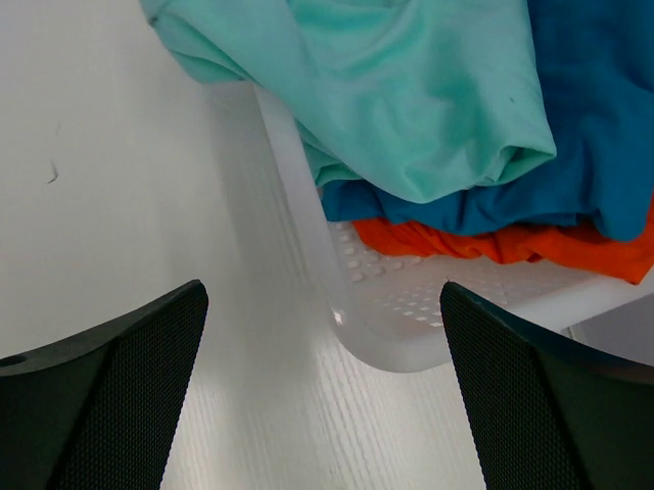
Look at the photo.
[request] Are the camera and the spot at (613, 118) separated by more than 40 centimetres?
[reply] No
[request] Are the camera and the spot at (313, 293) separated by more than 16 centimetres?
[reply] Yes
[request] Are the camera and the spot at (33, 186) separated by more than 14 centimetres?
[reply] Yes
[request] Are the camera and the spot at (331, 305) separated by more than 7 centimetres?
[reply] Yes
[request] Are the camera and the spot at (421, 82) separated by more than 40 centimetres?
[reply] No
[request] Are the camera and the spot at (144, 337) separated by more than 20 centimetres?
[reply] No
